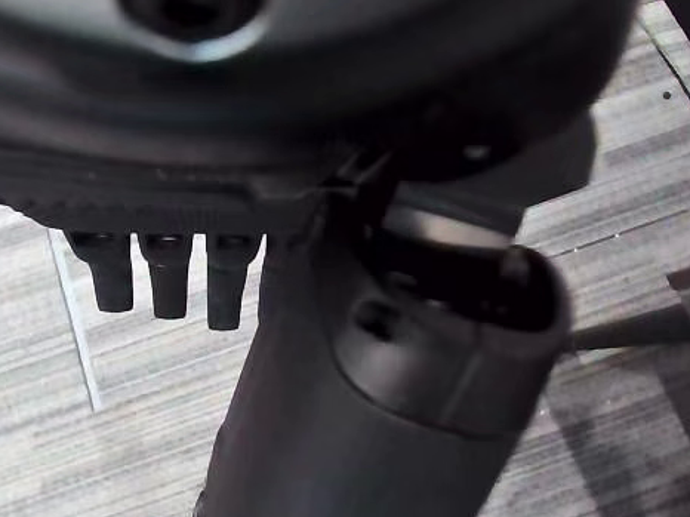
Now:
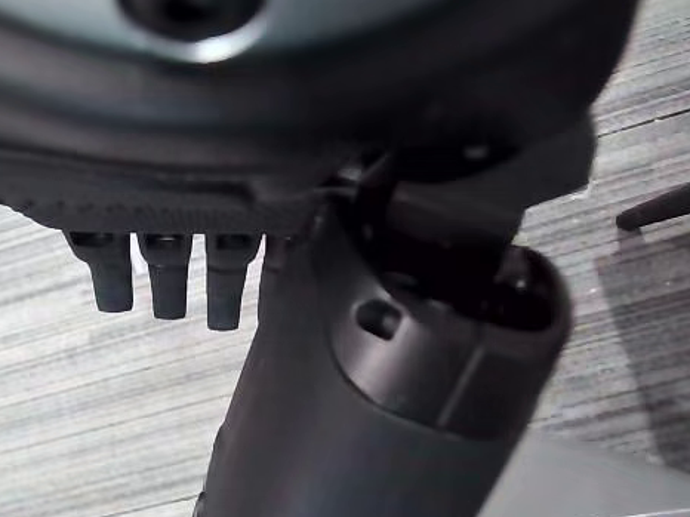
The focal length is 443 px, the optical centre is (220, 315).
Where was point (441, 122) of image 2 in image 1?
on the gripper
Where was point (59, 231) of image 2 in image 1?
moved
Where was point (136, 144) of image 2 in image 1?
on the gripper
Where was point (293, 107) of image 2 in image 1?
on the gripper
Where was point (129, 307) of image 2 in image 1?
on the gripper
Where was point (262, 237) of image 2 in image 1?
on the gripper
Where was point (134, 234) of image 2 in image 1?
on the gripper
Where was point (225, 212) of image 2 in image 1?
on the gripper
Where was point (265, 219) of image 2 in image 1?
on the gripper
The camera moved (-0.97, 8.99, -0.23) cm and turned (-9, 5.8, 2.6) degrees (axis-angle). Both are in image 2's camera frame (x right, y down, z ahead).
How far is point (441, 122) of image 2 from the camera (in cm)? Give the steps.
Match in image 1: it moves with the camera, so can't triangulate
Estimated depth ≈ 5.2 cm
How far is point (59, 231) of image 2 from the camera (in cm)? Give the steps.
Match in image 1: it moved, so can't triangulate
Estimated depth ≈ 6.5 cm
